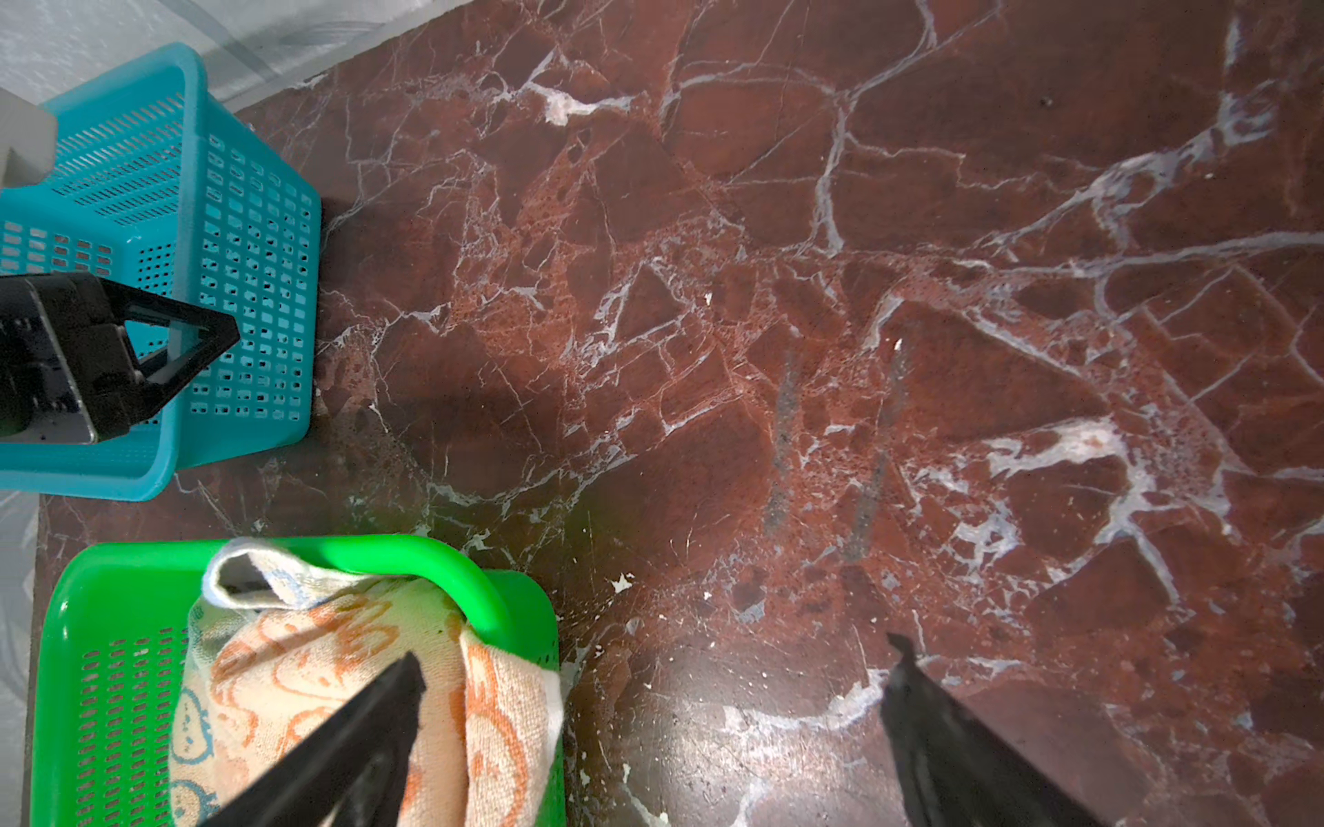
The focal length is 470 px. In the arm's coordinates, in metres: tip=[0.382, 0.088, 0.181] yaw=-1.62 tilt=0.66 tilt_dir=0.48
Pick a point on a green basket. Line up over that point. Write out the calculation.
Green basket: at (106, 573)
Spot straight below the gripper: (754, 545)
Error right in the picture ≈ -0.398 m
Error up in the picture ≈ -0.024 m
Picture right, in the arm's axes = (cos(yaw), sin(yaw)) = (cos(-1.62), sin(-1.62)) = (-0.049, -0.999)
Picture up, in the arm's axes = (-sin(yaw), cos(yaw)) = (0.999, -0.049)
Move = error right × picture right + error up × picture up = -0.398 × (-0.049, -0.999) + (-0.024) × (0.999, -0.049) = (-0.004, 0.399) m
New position = tip + move = (0.382, 0.088) + (-0.004, 0.399) = (0.378, 0.487) m
Length of the move = √((-0.004)² + 0.399²) = 0.399 m
Already lined up (within 0.02 m)? 0.399 ≥ 0.02, so no
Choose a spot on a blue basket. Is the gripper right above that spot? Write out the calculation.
Blue basket: at (243, 251)
Spot straight below the gripper: (754, 545)
Error right in the picture ≈ -0.322 m
Error up in the picture ≈ 0.174 m
Picture right, in the arm's axes = (cos(yaw), sin(yaw)) = (cos(-1.62), sin(-1.62)) = (-0.049, -0.999)
Picture up, in the arm's axes = (-sin(yaw), cos(yaw)) = (0.999, -0.049)
Move = error right × picture right + error up × picture up = -0.322 × (-0.049, -0.999) + 0.174 × (0.999, -0.049) = (0.190, 0.313) m
New position = tip + move = (0.382, 0.088) + (0.190, 0.313) = (0.572, 0.401) m
Length of the move = √(0.190² + 0.313²) = 0.366 m
Lined up (within 0.02 m)? 0.366 ≥ 0.02, so no
